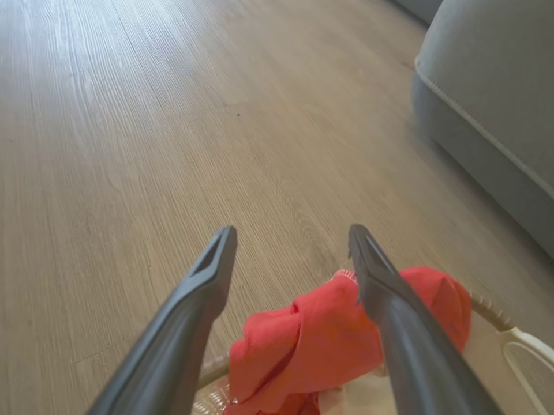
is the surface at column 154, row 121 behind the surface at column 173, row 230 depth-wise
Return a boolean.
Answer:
true
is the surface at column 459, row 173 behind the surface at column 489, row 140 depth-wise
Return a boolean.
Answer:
true
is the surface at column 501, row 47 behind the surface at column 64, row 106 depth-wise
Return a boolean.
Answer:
false
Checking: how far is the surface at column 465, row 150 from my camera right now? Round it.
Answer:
16 inches
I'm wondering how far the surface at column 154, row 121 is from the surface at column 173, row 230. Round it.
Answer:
8 inches
